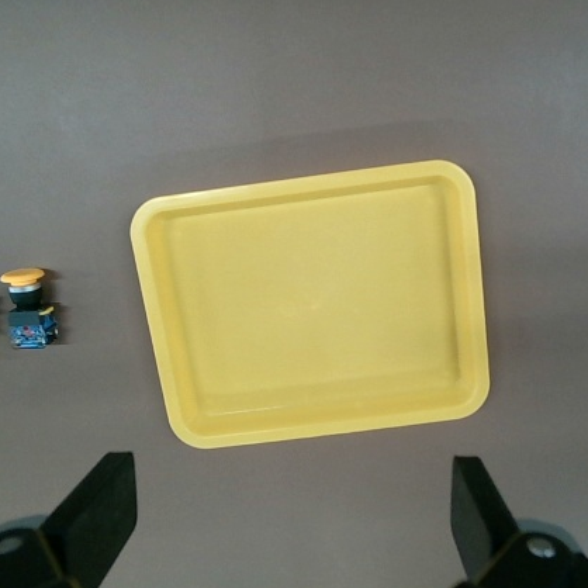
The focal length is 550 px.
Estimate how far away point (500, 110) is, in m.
0.526
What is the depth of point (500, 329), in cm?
56.8
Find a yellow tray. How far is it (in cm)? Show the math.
Pixel: (314, 301)
Edges: (149, 328), (479, 284)
Size in the image = √((479 - 149)² + (328 - 284)²) = 333 px
Physical size ≈ 33.0 cm
Distance = focal length × physical size / size in the image = 550 × 33.0 / 333 = 54.5 cm
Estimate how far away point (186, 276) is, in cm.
55.9
